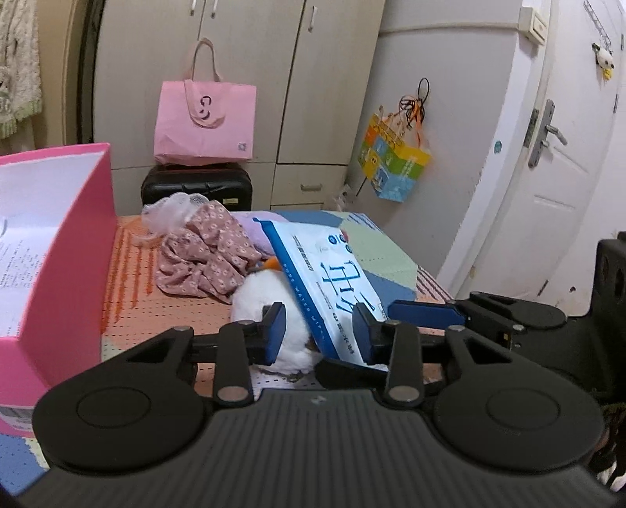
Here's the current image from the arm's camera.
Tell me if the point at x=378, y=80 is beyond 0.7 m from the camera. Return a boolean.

true

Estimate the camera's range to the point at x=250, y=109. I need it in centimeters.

around 85.1 cm

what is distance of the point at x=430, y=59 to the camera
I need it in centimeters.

around 79.2 cm

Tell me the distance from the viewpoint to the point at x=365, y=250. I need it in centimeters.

around 39.7 cm

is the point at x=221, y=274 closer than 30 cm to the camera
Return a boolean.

true

